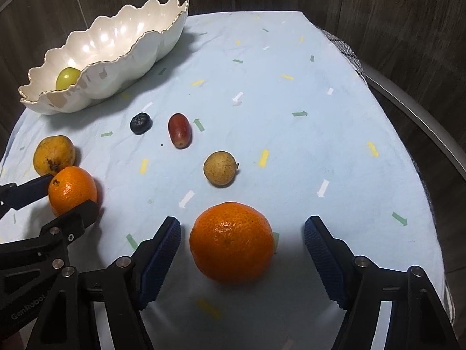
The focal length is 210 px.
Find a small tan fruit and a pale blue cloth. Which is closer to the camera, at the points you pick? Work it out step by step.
Small tan fruit: at (221, 167), depth: about 13.6 cm
Pale blue cloth: at (279, 323), depth: about 9.3 cm
Depths: 9.3 < 13.6
Closer to the camera: pale blue cloth
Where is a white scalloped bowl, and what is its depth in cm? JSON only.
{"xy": [120, 46], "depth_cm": 29.1}
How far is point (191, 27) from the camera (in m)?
0.319
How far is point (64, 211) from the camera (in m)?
0.110
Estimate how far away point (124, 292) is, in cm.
5.5
